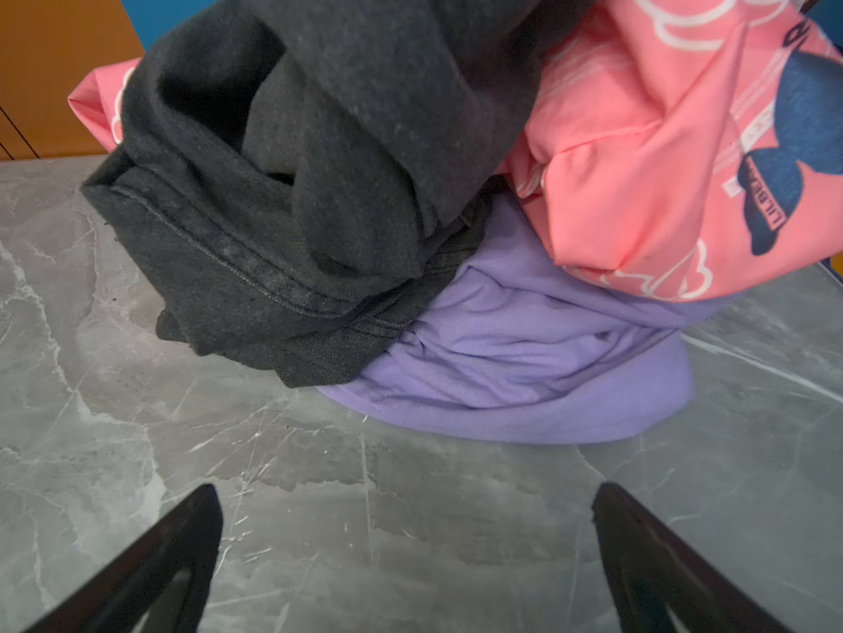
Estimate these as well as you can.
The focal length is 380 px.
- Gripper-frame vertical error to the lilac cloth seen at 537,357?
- down by 0.025 m
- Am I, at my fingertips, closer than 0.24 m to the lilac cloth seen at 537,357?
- yes
